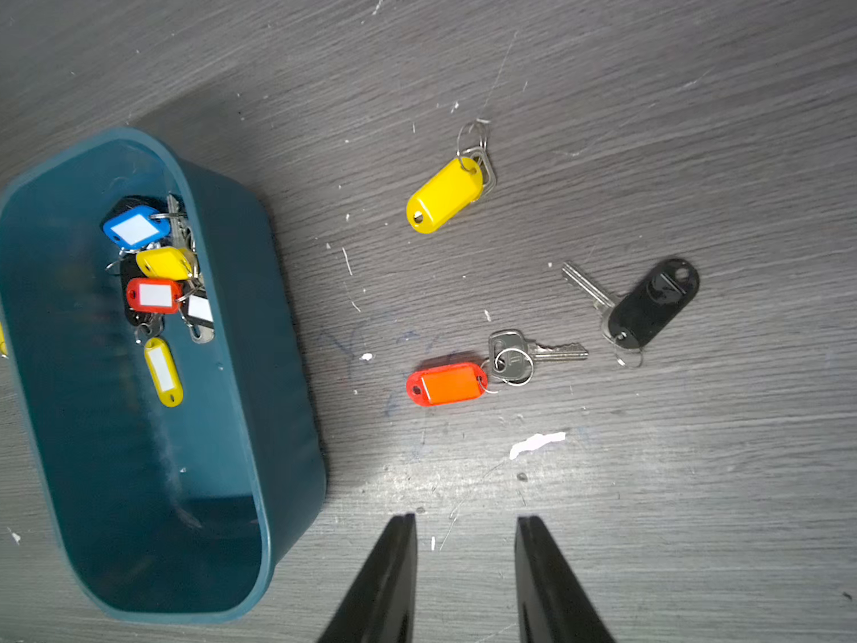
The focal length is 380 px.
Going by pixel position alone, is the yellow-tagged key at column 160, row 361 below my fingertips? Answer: No.
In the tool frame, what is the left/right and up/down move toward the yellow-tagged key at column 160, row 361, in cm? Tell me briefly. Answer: Shift 23.0cm left and 6.3cm down.
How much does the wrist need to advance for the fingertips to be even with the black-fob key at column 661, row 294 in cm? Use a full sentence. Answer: For the fingertips to be even with the black-fob key at column 661, row 294, the arm must advance 11.1cm.
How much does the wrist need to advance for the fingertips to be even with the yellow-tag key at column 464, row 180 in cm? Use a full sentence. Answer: For the fingertips to be even with the yellow-tag key at column 464, row 180, the arm must advance 15.1cm.
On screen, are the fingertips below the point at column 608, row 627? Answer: No.
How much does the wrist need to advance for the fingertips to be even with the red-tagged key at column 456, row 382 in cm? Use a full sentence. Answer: For the fingertips to be even with the red-tagged key at column 456, row 382, the arm must advance 11.8cm.
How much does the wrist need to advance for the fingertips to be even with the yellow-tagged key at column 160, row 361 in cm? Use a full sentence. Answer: For the fingertips to be even with the yellow-tagged key at column 160, row 361, the arm must advance 16.7cm.
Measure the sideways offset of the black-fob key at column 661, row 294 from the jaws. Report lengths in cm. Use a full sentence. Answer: For the fingers to line up with the black-fob key at column 661, row 294, the hand should shift 8.9cm right.
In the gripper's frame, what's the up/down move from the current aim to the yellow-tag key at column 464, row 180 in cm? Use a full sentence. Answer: Aligning the fingers with the yellow-tag key at column 464, row 180, as seen in the wrist camera, takes a vertical move of 5.6cm up.
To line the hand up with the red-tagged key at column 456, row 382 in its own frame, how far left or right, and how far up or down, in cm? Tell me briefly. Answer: You'd move 1.4cm left and 4.3cm down.
